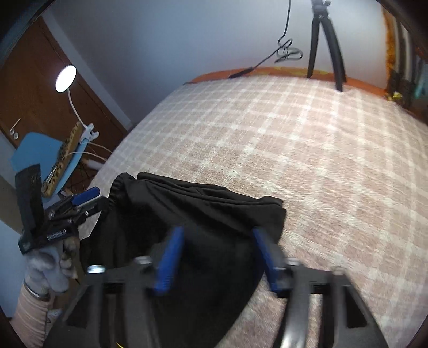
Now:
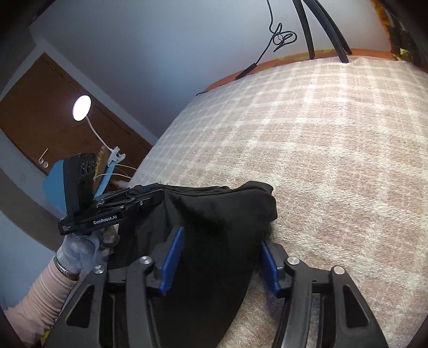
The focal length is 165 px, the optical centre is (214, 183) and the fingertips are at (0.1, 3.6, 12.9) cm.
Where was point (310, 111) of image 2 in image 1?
[303, 131]
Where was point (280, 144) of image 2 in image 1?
[275, 155]
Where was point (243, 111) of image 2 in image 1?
[239, 115]
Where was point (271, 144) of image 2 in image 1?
[267, 154]
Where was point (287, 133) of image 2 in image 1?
[281, 147]
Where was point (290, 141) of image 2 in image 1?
[283, 154]
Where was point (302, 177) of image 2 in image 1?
[293, 187]
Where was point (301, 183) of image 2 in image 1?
[292, 192]
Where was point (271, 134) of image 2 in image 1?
[267, 144]
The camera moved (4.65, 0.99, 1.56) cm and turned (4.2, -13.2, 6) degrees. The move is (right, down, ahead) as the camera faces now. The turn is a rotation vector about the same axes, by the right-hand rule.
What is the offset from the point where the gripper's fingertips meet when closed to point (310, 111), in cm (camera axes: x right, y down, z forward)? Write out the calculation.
Same point in image 1: (303, 131)
Lens distortion: too large to triangulate
Depth ≈ 14.9 cm
Right of the camera ≈ 10.8 cm
Down from the camera ≈ -8.1 cm
From the fingertips = (right, down, depth) − fingertips = (10.8, -8.1, 14.9) − (0.1, 3.6, 12.9) = (10.7, -11.7, 2.0) cm
If I closed now, would that point be between the fingertips? no
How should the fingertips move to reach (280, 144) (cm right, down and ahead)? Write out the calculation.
Same point in image 1: (275, 155)
Lens distortion: small
Without the rotation = (275, 155) rotated by (-4.2, 13.2, -6) degrees = (319, 156)
Parallax in x = 319 − 280 = 39 px
Pixels from centre = 319 − 214 = 105 px
Depth = (focal length × move right − pixels from centre × move ahead) / parallax = (165 × 4.65 − 105 × 1.56) / 39 = (767.25 − 163.8) / 39 = 603.45 / 39 = 15.5 cm
Right of the camera ≈ 6.7 cm
Down from the camera ≈ -4.0 cm
From the fingertips = (right, down, depth) − fingertips = (6.7, -4.0, 15.5) − (0.1, 3.6, 12.9) = (6.6, -7.6, 2.6) cm
If I closed now, would that point be between the fingertips? no
